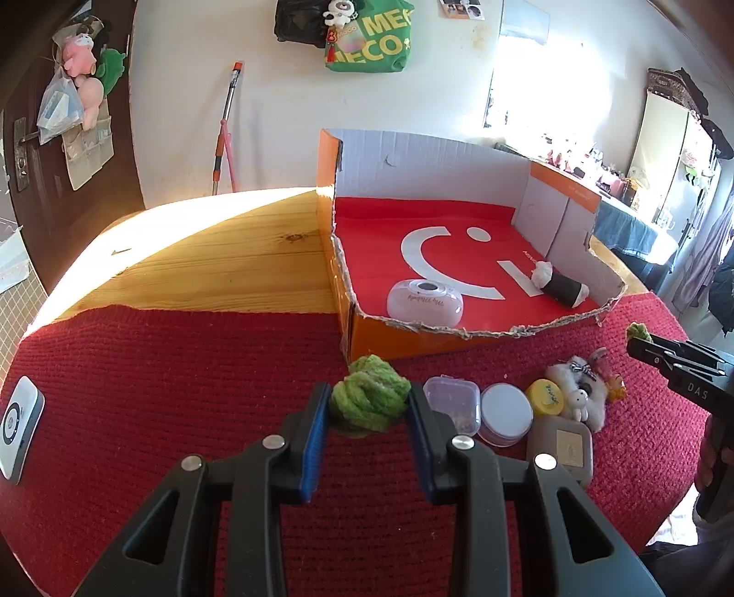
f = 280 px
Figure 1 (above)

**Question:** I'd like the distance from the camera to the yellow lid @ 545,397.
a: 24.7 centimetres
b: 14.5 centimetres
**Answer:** b: 14.5 centimetres

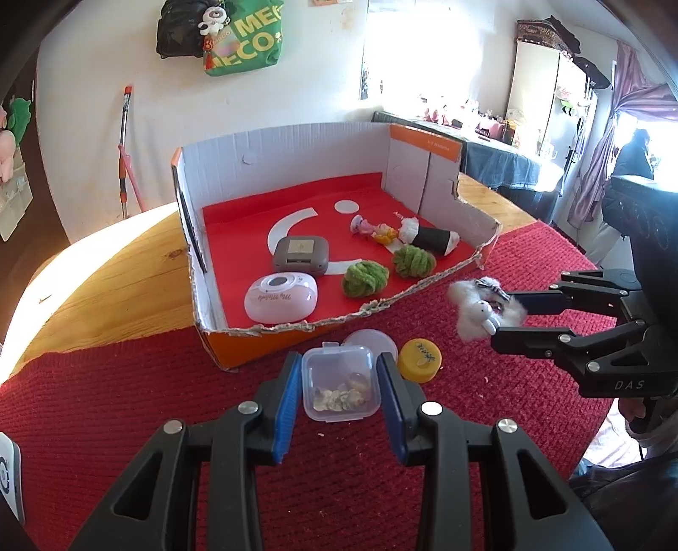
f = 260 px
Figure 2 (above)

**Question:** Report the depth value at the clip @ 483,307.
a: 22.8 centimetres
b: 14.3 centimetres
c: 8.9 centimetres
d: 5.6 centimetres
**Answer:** b: 14.3 centimetres

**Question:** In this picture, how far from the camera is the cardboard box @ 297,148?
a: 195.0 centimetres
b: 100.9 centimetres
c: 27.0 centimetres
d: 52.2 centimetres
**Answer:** c: 27.0 centimetres

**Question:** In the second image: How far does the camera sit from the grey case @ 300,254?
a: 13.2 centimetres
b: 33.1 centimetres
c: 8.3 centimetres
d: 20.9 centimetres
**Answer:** d: 20.9 centimetres

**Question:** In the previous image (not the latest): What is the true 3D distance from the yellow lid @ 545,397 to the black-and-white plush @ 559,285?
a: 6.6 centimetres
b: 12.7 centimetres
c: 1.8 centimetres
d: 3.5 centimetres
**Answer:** b: 12.7 centimetres

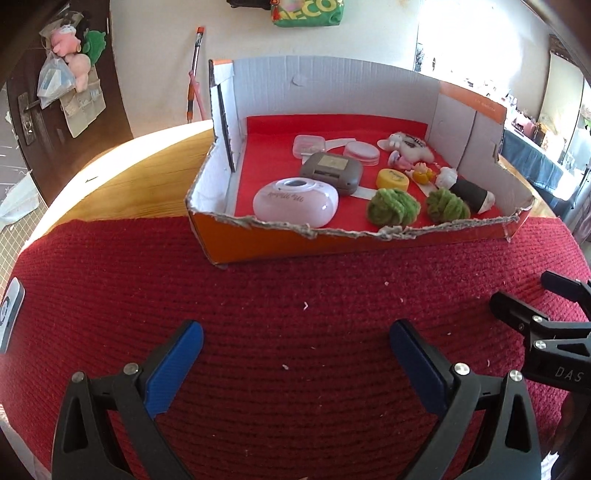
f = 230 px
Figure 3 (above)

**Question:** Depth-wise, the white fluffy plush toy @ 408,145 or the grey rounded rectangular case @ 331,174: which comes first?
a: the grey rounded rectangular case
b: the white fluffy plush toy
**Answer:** a: the grey rounded rectangular case

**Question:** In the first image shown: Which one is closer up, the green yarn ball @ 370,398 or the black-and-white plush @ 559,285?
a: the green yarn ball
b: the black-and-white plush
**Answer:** a: the green yarn ball

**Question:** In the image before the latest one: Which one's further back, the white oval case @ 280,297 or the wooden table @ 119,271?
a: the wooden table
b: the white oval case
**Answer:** a: the wooden table

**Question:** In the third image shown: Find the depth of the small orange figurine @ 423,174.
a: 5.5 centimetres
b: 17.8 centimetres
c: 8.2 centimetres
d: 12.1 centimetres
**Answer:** b: 17.8 centimetres

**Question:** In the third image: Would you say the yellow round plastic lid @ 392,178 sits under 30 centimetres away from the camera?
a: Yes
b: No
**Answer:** a: Yes

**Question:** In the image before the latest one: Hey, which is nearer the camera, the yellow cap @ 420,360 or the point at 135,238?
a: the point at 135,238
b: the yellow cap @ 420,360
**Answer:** b: the yellow cap @ 420,360

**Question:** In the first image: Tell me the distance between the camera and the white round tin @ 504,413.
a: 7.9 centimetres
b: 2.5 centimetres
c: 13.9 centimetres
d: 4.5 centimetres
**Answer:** c: 13.9 centimetres

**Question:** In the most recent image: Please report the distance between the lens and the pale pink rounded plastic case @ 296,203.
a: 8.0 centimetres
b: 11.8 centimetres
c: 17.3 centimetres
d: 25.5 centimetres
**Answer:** b: 11.8 centimetres

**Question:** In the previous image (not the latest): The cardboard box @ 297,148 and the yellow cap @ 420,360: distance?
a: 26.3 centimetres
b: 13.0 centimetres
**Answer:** a: 26.3 centimetres

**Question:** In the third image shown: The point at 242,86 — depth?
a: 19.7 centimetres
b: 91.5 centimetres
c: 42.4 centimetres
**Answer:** a: 19.7 centimetres

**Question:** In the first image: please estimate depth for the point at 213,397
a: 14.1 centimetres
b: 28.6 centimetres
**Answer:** a: 14.1 centimetres

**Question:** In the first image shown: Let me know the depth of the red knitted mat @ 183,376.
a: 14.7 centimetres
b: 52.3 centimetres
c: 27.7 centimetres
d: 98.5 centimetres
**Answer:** a: 14.7 centimetres

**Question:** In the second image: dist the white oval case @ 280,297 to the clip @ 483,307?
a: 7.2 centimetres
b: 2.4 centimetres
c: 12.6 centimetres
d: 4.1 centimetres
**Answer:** c: 12.6 centimetres

